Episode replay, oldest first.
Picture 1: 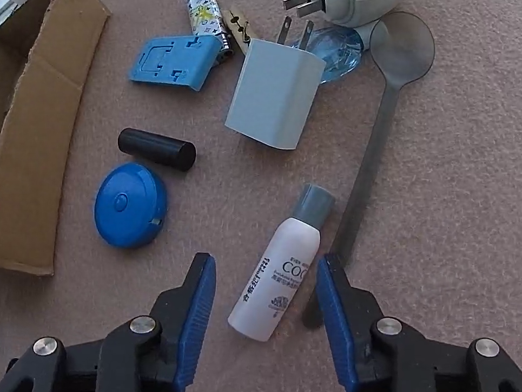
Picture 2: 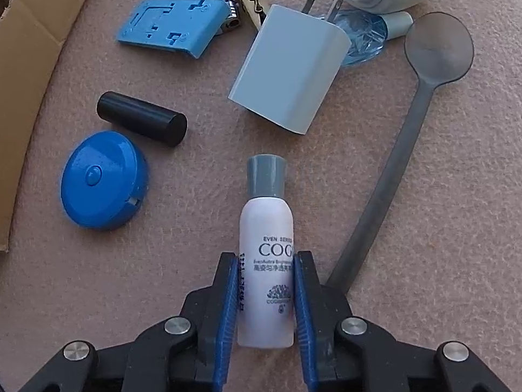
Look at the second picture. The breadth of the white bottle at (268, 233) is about 0.8 inches.
